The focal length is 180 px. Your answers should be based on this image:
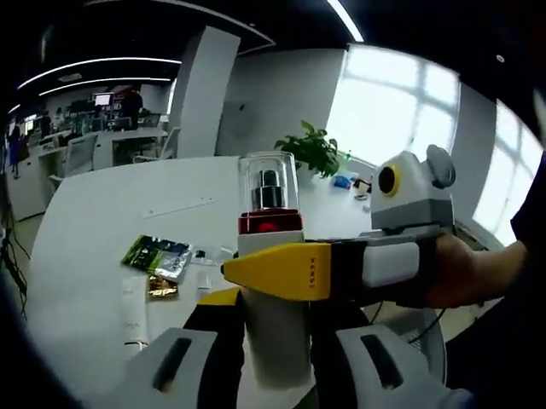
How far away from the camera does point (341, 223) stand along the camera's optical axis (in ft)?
2.317

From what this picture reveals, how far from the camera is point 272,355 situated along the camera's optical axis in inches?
3.13

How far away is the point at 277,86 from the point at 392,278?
11.073 ft

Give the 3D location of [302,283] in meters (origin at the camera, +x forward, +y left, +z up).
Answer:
(0.071, -0.011, -0.034)

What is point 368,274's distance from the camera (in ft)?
0.224

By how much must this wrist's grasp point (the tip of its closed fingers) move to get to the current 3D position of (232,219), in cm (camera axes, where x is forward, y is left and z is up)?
(42.9, 13.6, 0.2)

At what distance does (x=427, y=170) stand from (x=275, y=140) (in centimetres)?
303.3

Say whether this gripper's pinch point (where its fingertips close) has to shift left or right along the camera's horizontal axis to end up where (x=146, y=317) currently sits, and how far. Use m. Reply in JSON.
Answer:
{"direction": "left", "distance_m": 0.222}

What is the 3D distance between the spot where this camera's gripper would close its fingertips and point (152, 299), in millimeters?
283

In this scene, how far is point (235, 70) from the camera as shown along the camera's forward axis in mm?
3194

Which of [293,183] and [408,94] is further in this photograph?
[408,94]

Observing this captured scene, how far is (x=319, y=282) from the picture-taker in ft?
0.232

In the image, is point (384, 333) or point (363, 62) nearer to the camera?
point (384, 333)

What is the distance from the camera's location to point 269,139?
9.903 feet

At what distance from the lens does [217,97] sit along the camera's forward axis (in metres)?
2.551

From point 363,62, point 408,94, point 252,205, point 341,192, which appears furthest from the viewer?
point 363,62

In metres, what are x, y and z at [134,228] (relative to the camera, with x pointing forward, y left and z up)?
(0.379, 0.391, -0.068)

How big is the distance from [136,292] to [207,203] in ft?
1.350

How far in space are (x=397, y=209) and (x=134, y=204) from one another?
0.677m

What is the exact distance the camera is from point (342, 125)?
226.6cm

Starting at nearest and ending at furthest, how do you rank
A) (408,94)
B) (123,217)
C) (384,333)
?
(384,333), (123,217), (408,94)

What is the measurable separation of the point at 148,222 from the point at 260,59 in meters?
3.815

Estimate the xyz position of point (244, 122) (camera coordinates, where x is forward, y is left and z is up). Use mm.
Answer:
(3275, 635, 1620)

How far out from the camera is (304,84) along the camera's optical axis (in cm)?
240.6

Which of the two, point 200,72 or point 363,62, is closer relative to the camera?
point 363,62

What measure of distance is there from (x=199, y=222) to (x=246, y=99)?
343.5 cm

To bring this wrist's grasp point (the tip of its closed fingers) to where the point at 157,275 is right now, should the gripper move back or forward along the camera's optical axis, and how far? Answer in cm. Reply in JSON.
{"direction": "forward", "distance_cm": 16.0}
